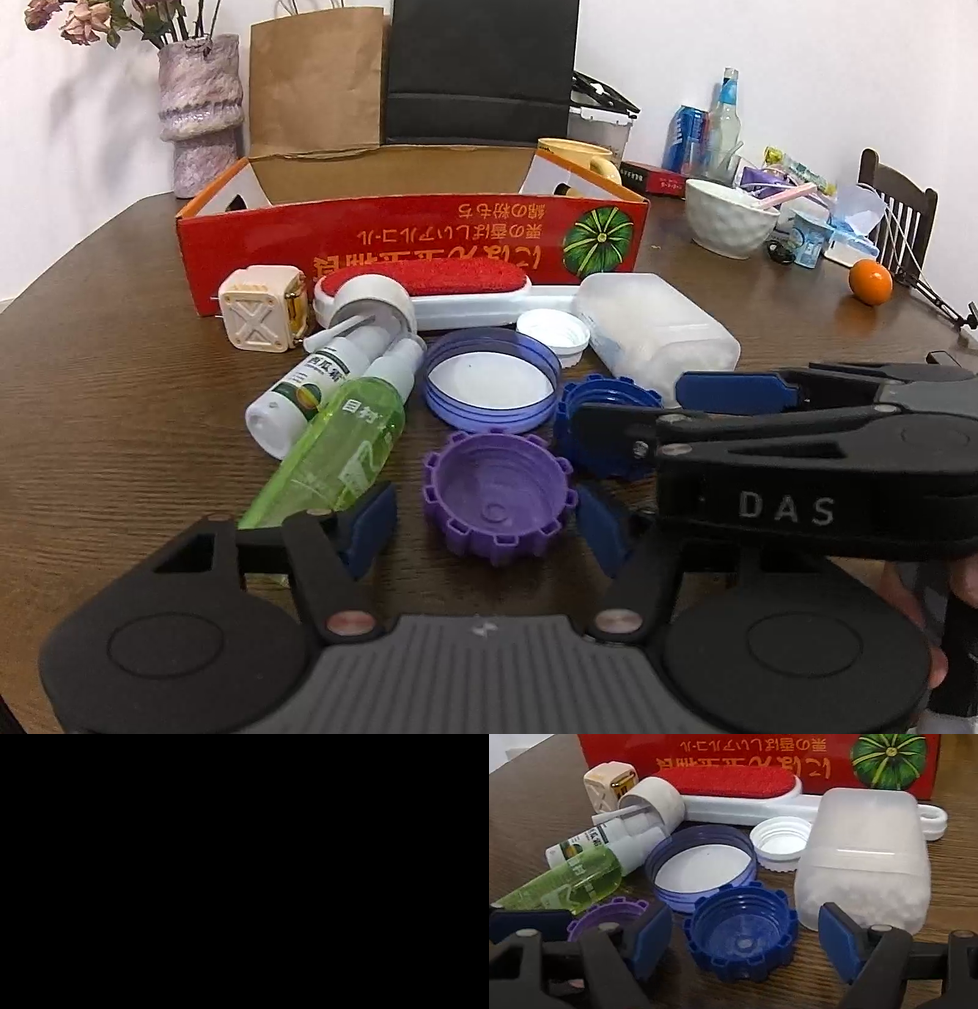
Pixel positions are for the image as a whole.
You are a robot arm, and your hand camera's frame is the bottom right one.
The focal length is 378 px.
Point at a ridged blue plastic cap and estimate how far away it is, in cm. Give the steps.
Position in the image: (743, 937)
Opposite edges: (688, 947), (798, 921)
Span in the image = √((798 − 688)² + (947 − 921)²) = 113 px
Real span ≈ 5.1 cm
Depth = focal length × real span ÷ span in the image = 378 × 5.1 ÷ 113 = 17.1 cm
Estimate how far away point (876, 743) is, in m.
0.260
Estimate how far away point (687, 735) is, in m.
0.303
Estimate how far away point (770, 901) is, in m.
0.183
